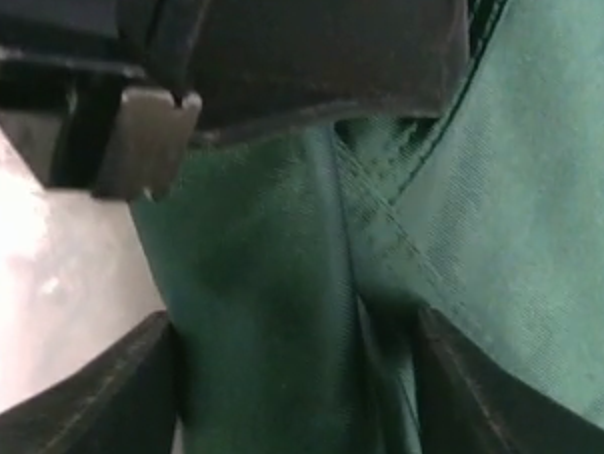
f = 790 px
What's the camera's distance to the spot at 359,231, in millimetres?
Depth: 152 mm.
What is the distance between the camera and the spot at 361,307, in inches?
The spot at 361,307 sits about 6.0 in away.
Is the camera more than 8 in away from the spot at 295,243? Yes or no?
no
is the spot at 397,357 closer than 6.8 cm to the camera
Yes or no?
no
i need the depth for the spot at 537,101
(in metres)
Looks like 0.153 m.
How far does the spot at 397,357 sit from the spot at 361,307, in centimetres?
I get 1.3 cm.
